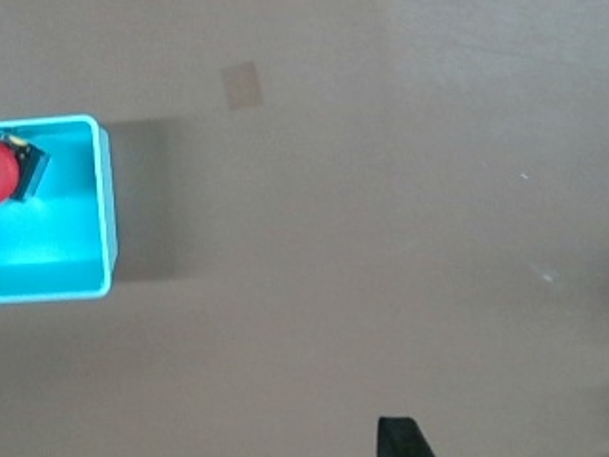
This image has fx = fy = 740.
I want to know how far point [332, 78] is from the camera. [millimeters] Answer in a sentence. Point [332, 78] appears at a camera distance of 494 mm.
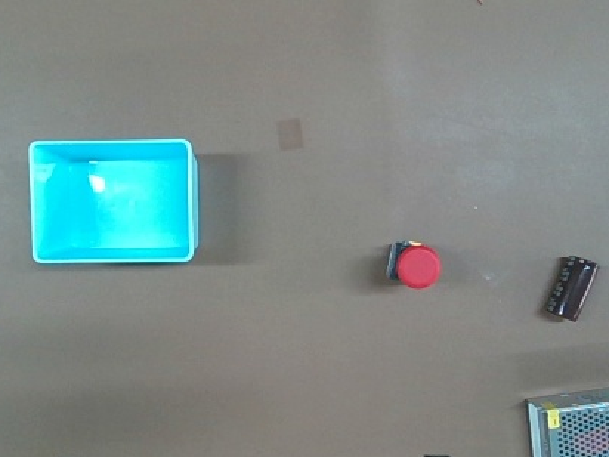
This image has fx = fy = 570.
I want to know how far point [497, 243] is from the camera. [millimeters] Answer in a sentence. Point [497, 243] appears at a camera distance of 581 mm.
